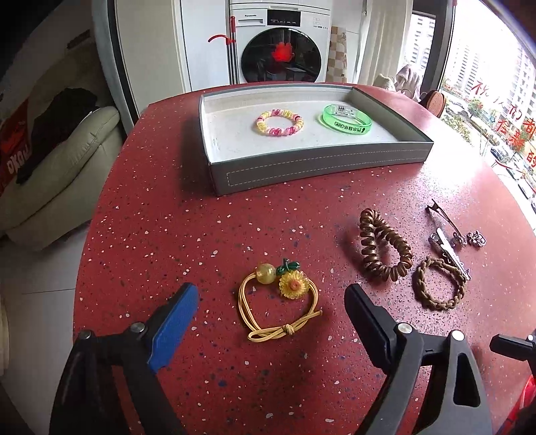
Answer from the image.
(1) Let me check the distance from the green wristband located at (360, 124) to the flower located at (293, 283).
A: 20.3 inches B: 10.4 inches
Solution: B
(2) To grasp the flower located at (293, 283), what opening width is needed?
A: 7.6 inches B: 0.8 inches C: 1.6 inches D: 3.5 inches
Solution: B
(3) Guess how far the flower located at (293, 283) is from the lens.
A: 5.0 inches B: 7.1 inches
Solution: A
